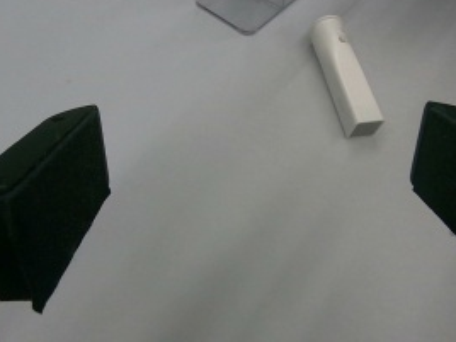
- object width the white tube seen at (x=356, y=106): 2.4 centimeters.
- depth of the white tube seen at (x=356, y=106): 22.9 centimeters.
